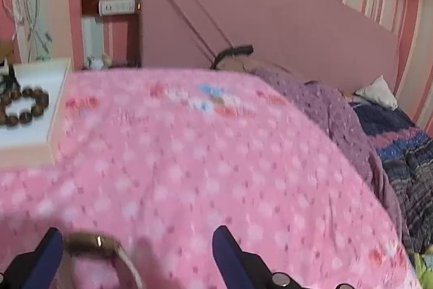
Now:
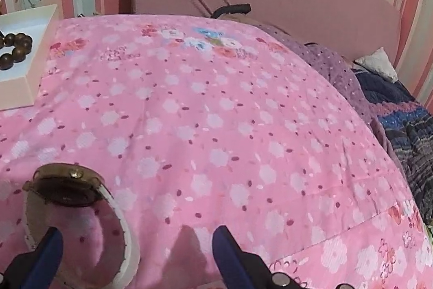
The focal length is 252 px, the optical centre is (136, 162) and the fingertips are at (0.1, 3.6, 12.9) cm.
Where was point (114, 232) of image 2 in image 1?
[128, 283]
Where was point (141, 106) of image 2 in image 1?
[150, 173]
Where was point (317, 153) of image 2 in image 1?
[303, 208]
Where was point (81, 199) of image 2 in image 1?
[101, 254]
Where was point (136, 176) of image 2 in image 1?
[145, 236]
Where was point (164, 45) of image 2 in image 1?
[170, 108]
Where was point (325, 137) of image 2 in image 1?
[312, 193]
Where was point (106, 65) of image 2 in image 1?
[118, 129]
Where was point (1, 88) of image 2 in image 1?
[25, 151]
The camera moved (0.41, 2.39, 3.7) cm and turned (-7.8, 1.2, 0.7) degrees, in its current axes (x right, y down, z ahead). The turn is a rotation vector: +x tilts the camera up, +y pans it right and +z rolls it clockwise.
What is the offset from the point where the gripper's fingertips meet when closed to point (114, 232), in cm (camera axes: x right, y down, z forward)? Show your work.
Same point in image 1: (128, 283)
Lens distortion: too large to triangulate
Estimated depth ≈ 14.3 cm
Right of the camera = (x - centre x) * depth / focal length = (114 - 136) * 14.3 / 252 = -1.2 cm
Down from the camera = (y - centre y) * depth / focal length = (232 - 162) * 14.3 / 252 = 4.0 cm
From the fingertips = (right, down, depth) - fingertips = (-1.2, 4.0, 14.3) - (0.1, 3.6, 12.9) = (-1.3, 0.4, 1.4) cm
If I closed now, would that point be between the fingertips? maybe
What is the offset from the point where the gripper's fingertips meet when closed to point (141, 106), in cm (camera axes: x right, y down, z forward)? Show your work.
Same point in image 1: (150, 173)
Lens distortion: small
With the camera's turn undone = (150, 173) rotated by (7.8, -1.2, -0.7) degrees = (145, 138)
Parallax in y = 138 - 106 = 32 px
Pixels from centre = 138 - 162 = -24 px
Depth = (focal length * move down - pixels from centre * move ahead) / parallax = (252 * 2.39 - (-24) * 3.7) / 32 = (602.28 - (-88.8)) / 32 = 691.08 / 32 = 21.6 cm
Right of the camera = (x - centre x) * depth / focal length = (141 - 136) * 21.6 / 252 = 0.4 cm
Down from the camera = (y - centre y) * depth / focal length = (106 - 162) * 21.6 / 252 = -4.8 cm
From the fingertips = (right, down, depth) - fingertips = (0.4, -4.8, 21.6) - (0.1, 3.6, 12.9) = (0.3, -8.4, 8.7) cm
If I closed now, would that point be between the fingertips? no
